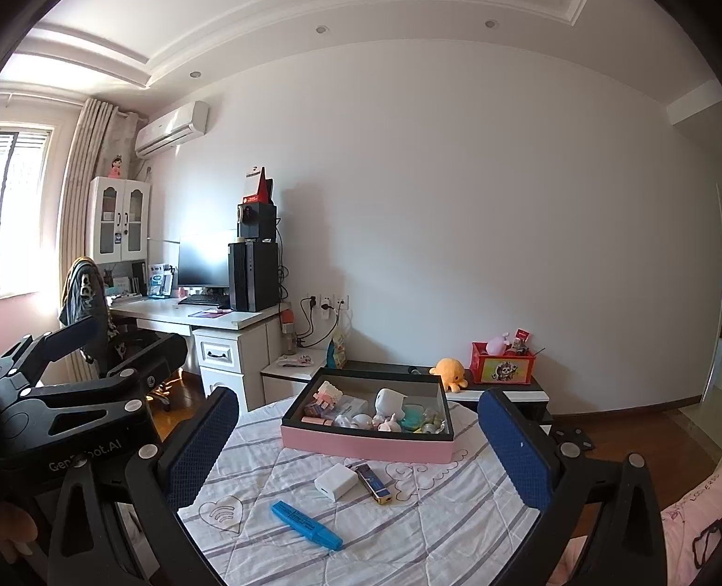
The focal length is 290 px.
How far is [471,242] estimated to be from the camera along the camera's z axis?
1473 millimetres

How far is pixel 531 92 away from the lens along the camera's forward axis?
1269 mm

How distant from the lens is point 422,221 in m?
1.517

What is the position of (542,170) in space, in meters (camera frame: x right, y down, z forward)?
(1.072, -0.742, 1.336)

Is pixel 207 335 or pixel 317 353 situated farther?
pixel 317 353

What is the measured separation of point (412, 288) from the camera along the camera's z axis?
1.563 meters

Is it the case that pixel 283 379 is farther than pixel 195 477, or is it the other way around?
pixel 283 379

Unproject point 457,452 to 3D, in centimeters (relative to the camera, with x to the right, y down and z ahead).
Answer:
(16.4, 26.5, 40.9)

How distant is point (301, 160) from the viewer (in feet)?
5.329

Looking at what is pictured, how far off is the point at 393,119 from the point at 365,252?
84.0 centimetres

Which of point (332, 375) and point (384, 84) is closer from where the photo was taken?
point (332, 375)

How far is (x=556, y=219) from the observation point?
135.1 centimetres

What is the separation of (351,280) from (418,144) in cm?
89.3

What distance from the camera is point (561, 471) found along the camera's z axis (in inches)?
2.09

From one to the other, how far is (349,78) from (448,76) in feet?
2.088

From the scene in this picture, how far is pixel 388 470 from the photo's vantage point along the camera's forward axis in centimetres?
37.4

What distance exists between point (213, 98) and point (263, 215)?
139.9 centimetres

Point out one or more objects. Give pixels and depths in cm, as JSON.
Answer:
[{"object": "pink box", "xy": [367, 446], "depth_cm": 40.1}, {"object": "white charger block", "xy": [336, 482], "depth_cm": 32.5}, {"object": "striped tablecloth", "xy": [422, 539], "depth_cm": 23.6}, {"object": "blue highlighter", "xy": [307, 525], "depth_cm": 24.8}]
